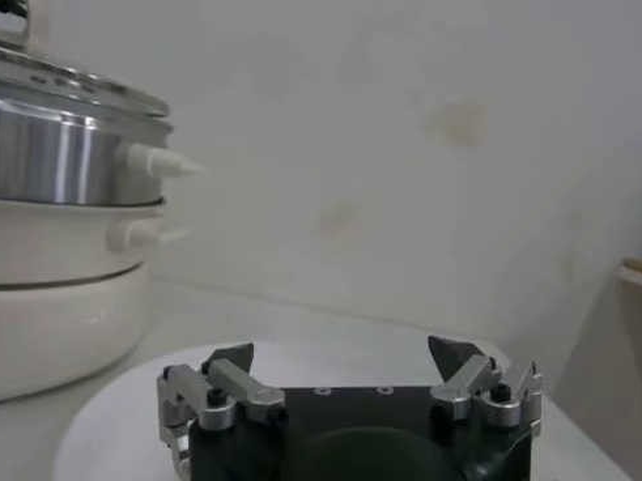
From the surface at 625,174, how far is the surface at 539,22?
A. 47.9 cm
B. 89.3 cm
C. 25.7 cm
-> C
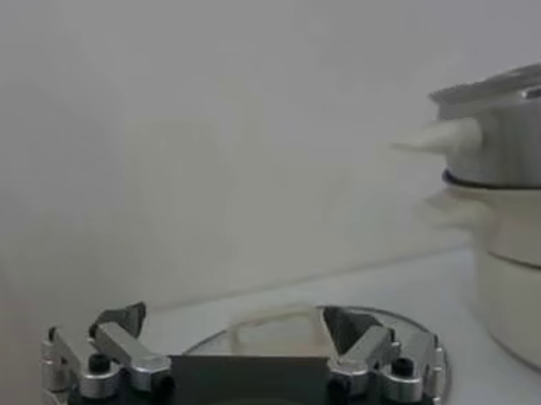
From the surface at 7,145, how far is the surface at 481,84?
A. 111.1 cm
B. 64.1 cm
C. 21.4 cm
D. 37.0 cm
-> B
